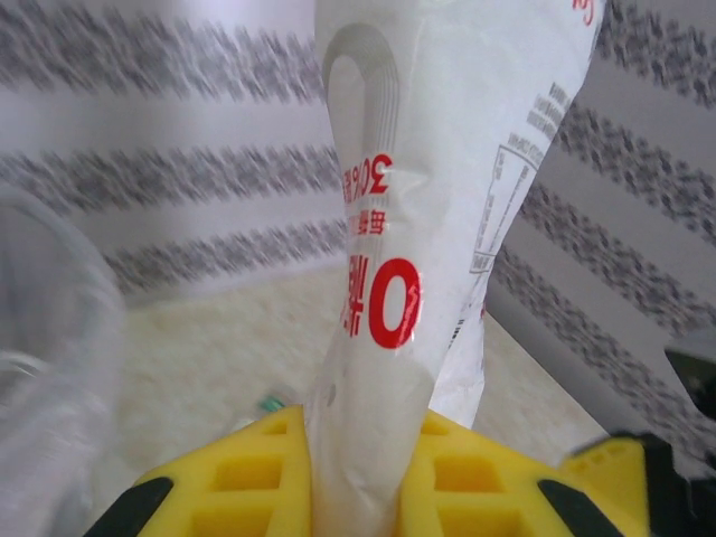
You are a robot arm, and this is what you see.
1. Find the distance between the spot at pixel (373, 256) and the camera. Use meters.
0.065 m
2. What's the z-distance of the spot at pixel (432, 463) from the camera? Use meters.
0.070 m
3. Please tell me the depth of the spot at pixel (271, 48) as seen from the camera. Use meters.
0.472 m
4. Depth estimate for the spot at pixel (59, 417), please. Use meters.
0.212 m
5. I need to know if the spot at pixel (201, 199) is closer than 0.2 m to the camera. (Y/N)
N
6. From the spot at pixel (59, 417), how far is the spot at pixel (271, 48)? Use meters.
0.410 m
7. How far back from the lens is the spot at pixel (194, 446)? Use meters.
0.491 m
